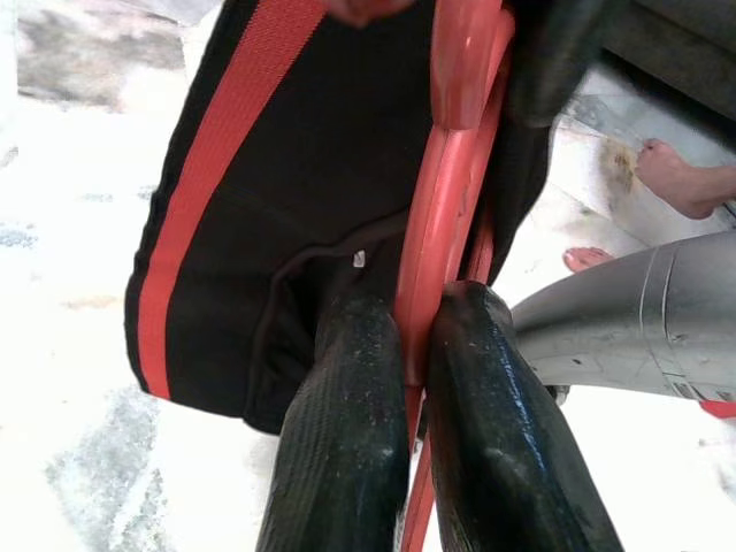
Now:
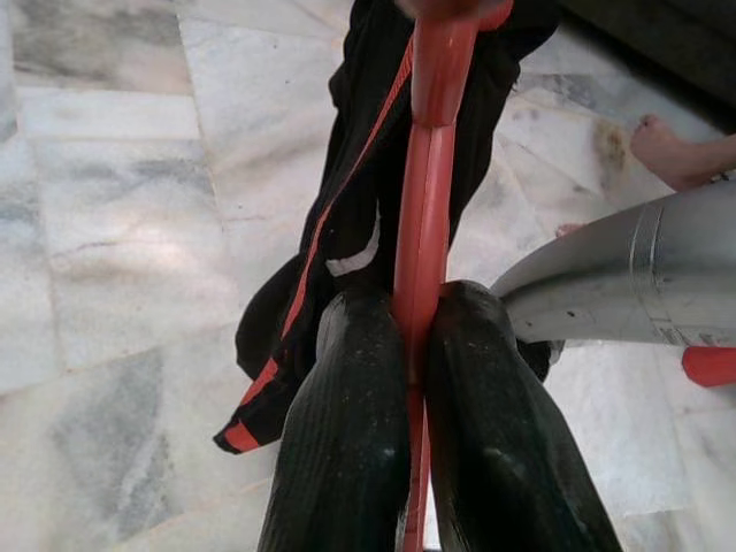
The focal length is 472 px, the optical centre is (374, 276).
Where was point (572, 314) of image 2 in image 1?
[578, 362]
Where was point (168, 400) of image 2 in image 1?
[163, 433]
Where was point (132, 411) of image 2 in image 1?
[126, 443]
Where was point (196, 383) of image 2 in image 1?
[192, 414]
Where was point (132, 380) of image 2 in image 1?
[127, 411]
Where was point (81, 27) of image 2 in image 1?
[85, 51]
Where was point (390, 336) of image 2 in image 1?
on the gripper
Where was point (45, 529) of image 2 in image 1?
out of view
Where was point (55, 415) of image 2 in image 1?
[47, 449]
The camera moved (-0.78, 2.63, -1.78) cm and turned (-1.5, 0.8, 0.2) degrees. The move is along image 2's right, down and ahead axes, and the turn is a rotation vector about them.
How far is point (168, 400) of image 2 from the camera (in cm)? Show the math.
Match in image 1: (163, 433)
Lens distortion: small
With the camera's turn undone = (163, 433) rotated by (1.5, -0.8, -0.2) degrees = (157, 421)
Disparity in y = 421 - 400 = 21 px
Pixels from centre = 421 - 276 = 145 px
Depth = (focal length * move down - pixels from centre * move ahead) / disparity = (472 * 2.63 - 145 * (-1.78)) / 21 = (1241.36 - (-258.1)) / 21 = 1499.46 / 21 = 71.4 cm
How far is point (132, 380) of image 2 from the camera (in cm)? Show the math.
Match in image 1: (127, 411)
Lens distortion: small
With the camera's turn undone = (127, 411) rotated by (1.5, -0.8, -0.2) degrees = (121, 400)
Disparity in y = 400 - 380 = 20 px
Pixels from centre = 400 - 276 = 124 px
Depth = (focal length * move down - pixels from centre * move ahead) / disparity = (472 * 2.63 - 124 * (-1.78)) / 20 = (1241.36 - (-220.72)) / 20 = 1462.08 / 20 = 73.1 cm
